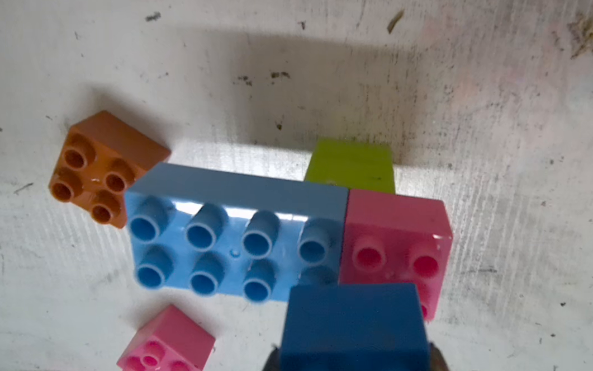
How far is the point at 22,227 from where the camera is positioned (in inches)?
8.05

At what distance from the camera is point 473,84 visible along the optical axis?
0.14 meters

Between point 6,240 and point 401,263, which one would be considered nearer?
point 401,263

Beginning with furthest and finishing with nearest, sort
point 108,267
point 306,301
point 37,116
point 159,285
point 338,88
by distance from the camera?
point 108,267 → point 37,116 → point 338,88 → point 159,285 → point 306,301

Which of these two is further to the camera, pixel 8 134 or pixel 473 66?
pixel 8 134

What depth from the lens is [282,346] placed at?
0.09 m

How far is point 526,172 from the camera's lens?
0.496 feet

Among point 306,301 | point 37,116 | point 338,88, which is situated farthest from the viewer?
point 37,116

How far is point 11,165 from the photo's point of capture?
0.624 feet

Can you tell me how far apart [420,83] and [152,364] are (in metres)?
0.18

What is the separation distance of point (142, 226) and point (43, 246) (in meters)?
0.11

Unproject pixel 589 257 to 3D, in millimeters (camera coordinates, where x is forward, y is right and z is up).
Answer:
(164, 142, -33)

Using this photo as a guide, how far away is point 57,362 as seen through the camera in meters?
0.24

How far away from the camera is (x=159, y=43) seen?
15.5 cm

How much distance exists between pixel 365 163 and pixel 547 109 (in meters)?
0.08

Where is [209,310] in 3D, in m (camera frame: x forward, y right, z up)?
(0.213, -0.043, -0.061)

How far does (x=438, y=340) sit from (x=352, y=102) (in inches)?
5.18

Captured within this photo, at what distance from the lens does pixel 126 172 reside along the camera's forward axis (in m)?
0.16

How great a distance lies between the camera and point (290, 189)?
0.12m

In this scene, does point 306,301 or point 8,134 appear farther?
point 8,134

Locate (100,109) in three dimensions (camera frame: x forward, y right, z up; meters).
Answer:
(0.171, -0.080, 0.031)

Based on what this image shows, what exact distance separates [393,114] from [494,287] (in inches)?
3.95

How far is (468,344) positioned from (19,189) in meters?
0.23
